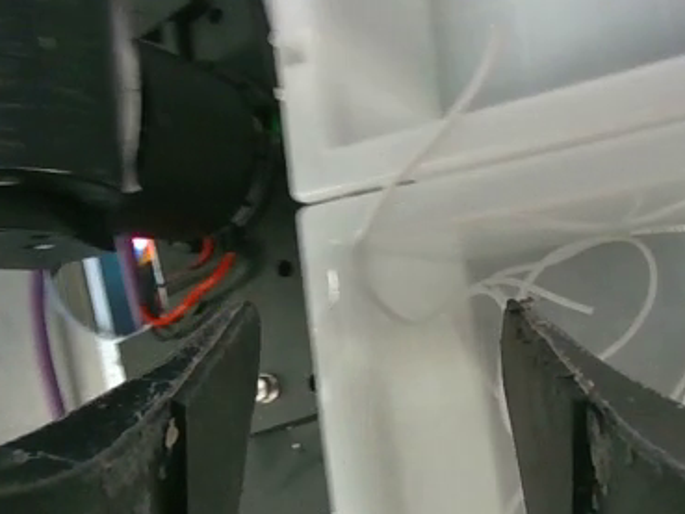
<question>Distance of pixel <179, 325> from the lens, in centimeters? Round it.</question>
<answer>27 cm or so.</answer>
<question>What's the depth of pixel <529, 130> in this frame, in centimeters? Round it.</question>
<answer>Estimated at 14 cm.</answer>
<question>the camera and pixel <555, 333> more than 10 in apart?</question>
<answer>no</answer>
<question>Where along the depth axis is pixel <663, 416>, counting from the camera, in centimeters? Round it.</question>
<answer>I'd say 9 cm.</answer>
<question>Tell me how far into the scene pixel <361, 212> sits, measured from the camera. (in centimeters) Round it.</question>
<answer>Roughly 16 cm from the viewpoint.</answer>
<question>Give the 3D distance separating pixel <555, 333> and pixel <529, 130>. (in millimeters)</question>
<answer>My estimate is 41 mm.</answer>
